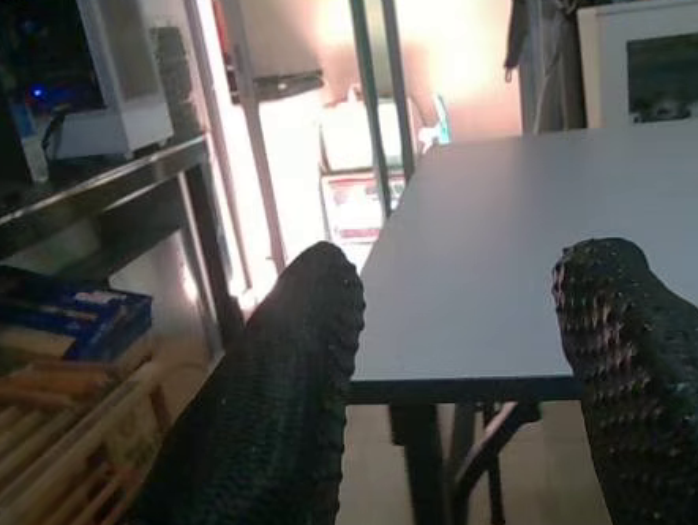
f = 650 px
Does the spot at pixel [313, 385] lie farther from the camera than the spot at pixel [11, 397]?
No.
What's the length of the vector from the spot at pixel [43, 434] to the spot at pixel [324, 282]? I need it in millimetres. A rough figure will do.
889 mm.
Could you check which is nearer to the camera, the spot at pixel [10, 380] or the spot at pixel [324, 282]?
The spot at pixel [324, 282].
